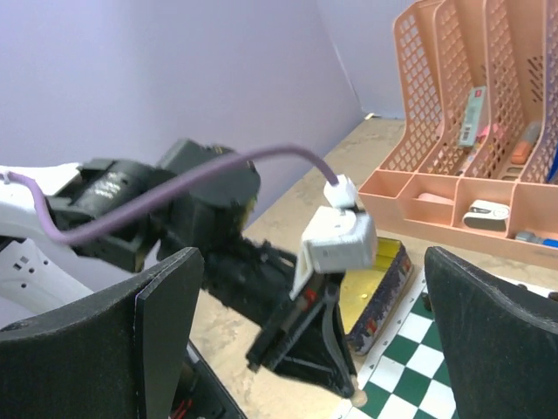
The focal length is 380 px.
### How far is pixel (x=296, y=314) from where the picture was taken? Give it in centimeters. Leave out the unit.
28.5

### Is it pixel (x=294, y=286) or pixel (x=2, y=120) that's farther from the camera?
pixel (x=2, y=120)

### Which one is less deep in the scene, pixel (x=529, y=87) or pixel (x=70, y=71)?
pixel (x=529, y=87)

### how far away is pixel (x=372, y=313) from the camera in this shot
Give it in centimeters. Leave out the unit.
50.2

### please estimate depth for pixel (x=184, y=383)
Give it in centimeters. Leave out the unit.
60.0

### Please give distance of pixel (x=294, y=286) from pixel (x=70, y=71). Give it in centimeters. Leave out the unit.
63.9

